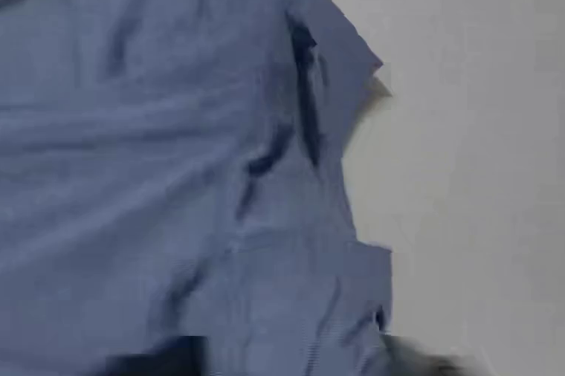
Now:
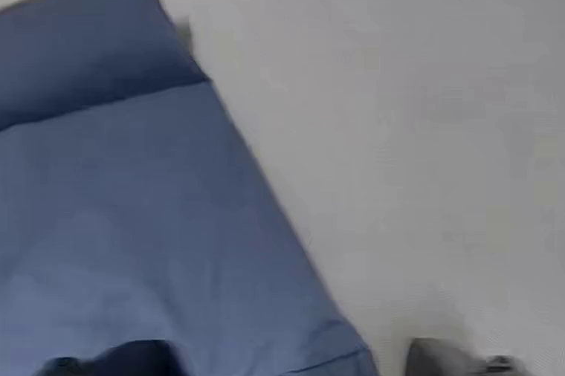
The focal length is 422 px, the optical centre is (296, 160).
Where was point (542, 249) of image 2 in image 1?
out of view
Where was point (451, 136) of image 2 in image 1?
out of view
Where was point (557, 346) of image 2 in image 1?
out of view
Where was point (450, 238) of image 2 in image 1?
out of view
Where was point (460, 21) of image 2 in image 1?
out of view
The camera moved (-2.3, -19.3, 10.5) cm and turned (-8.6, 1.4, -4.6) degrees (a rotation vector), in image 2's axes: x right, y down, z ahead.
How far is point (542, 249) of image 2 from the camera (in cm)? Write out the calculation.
In image 1: out of view, so can't triangulate
Estimated depth ≈ 12.0 cm
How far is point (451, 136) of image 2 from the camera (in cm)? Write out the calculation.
In image 1: out of view, so can't triangulate
Estimated depth ≈ 14.0 cm
